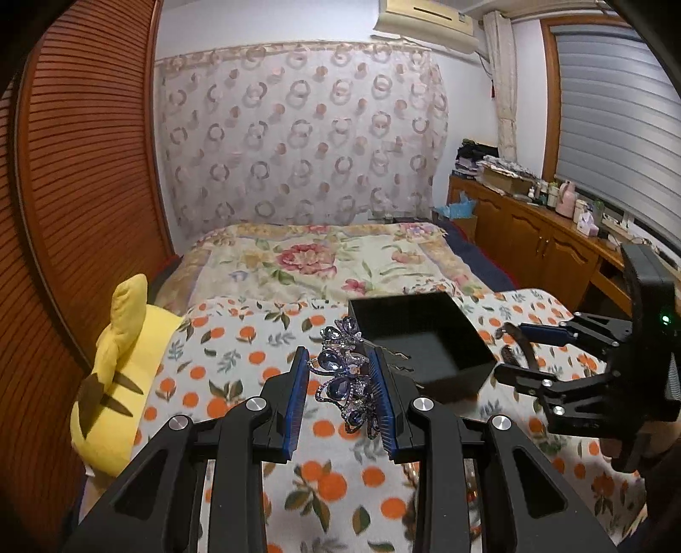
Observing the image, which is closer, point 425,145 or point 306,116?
point 306,116

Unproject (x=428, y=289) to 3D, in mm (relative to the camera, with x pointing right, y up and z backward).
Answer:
(260, -1, -746)

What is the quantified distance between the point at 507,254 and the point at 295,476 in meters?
1.834

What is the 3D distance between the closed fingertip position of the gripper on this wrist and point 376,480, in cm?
14.1

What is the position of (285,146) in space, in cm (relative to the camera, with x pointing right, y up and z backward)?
(-41.5, 108.1, -173.2)

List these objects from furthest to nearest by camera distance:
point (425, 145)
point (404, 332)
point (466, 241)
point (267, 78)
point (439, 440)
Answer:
1. point (425, 145)
2. point (267, 78)
3. point (466, 241)
4. point (404, 332)
5. point (439, 440)

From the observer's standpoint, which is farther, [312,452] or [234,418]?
[312,452]

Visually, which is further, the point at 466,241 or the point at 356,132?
the point at 356,132

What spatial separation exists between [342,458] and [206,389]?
0.539 feet

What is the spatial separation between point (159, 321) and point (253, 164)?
1.675 m

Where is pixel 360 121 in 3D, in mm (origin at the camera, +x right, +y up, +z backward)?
(153, 1296, -1716)

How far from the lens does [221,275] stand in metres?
0.925

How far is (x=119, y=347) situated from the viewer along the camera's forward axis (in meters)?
0.331

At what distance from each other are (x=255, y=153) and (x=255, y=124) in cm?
23.2

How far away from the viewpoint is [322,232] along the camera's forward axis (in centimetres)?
135.7

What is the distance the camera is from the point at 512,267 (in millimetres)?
1491

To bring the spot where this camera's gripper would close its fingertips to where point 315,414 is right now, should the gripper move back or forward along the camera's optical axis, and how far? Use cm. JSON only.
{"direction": "forward", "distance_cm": 10.6}

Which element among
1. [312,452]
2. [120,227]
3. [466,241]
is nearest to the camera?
[312,452]

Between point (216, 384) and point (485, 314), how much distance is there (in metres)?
0.391

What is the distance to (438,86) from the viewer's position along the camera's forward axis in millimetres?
1573

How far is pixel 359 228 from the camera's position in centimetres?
141.7

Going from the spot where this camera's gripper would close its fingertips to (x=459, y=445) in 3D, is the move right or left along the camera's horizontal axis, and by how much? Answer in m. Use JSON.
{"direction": "right", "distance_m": 0.034}

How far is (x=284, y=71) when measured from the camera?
1398 millimetres

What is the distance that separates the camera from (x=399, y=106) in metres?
1.662

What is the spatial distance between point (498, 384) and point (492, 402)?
2.9cm

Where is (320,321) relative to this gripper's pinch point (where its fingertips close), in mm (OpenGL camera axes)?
(-27, -9, -224)

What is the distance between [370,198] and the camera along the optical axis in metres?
2.077
